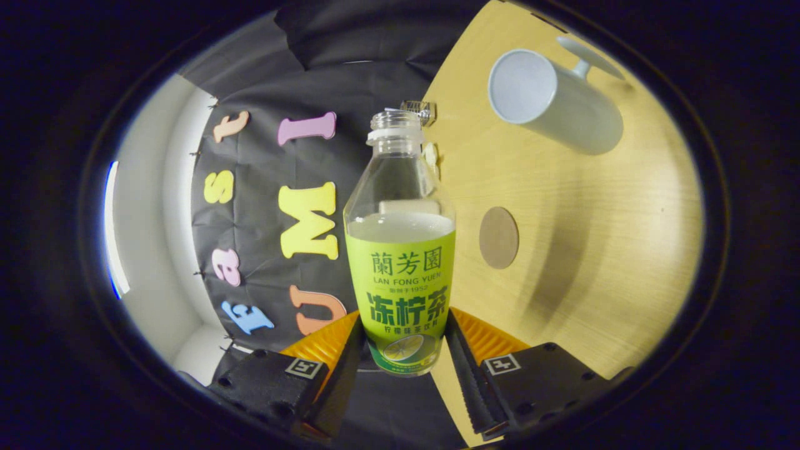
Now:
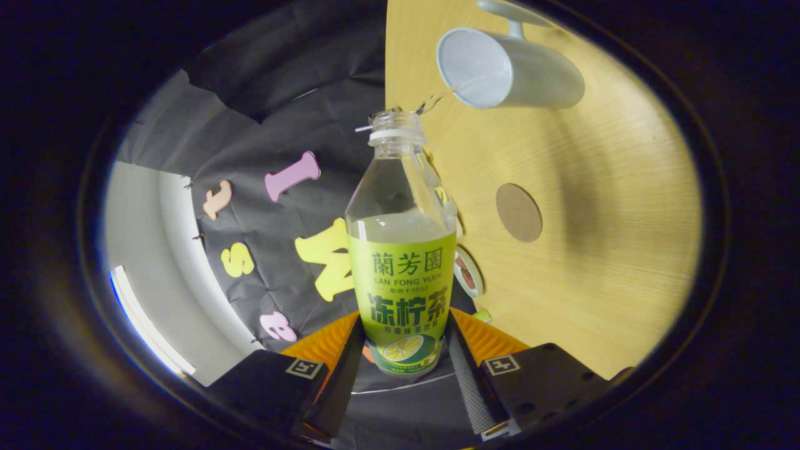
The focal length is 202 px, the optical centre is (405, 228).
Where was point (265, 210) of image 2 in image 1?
[267, 150]
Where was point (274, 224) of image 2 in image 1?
[269, 165]
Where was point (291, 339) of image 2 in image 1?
[234, 283]
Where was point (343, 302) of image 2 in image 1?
[300, 263]
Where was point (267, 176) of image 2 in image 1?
[285, 121]
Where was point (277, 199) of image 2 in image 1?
[283, 143]
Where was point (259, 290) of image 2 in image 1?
[225, 222]
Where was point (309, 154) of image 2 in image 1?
[332, 114]
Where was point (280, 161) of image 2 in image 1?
[303, 111]
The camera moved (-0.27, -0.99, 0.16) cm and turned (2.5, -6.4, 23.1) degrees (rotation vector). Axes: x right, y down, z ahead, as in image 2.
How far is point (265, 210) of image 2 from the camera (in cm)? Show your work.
Same point in image 1: (267, 150)
Lens distortion: too large to triangulate
Depth ~ 73.5 cm
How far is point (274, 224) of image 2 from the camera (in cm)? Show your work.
Same point in image 1: (269, 165)
Lens distortion: too large to triangulate
Depth ~ 74.6 cm
